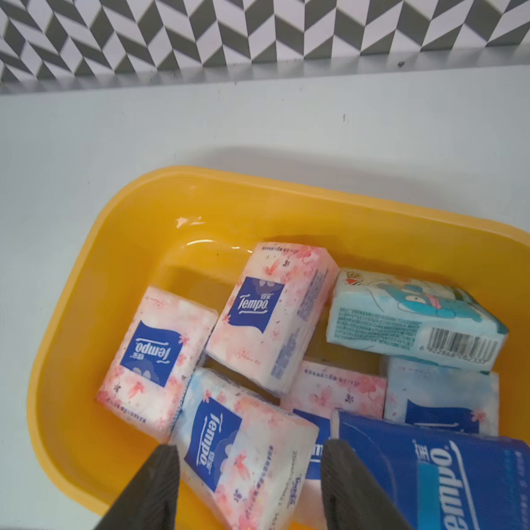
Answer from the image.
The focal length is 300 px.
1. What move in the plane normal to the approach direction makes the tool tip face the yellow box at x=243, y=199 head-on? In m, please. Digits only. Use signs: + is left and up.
-0.007, 0.047
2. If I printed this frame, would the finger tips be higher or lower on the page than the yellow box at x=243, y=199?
lower
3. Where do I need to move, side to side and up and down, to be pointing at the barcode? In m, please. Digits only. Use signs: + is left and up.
-0.104, 0.001
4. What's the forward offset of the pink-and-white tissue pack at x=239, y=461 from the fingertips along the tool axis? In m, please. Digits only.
0.026
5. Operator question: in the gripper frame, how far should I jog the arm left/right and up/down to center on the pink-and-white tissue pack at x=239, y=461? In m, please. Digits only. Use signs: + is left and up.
-0.003, -0.043
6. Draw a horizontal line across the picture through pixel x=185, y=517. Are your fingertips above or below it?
above
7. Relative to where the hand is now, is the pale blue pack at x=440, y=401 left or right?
right
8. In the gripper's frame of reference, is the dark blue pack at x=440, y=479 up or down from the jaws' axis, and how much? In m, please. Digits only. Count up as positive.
-0.026
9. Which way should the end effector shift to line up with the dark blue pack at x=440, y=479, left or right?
right
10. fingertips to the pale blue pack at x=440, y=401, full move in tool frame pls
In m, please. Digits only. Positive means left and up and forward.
-0.097, -0.023, 0.041
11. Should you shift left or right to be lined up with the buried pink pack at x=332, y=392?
right
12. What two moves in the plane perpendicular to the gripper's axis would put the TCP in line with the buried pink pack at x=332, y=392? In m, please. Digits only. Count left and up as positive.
-0.051, -0.030
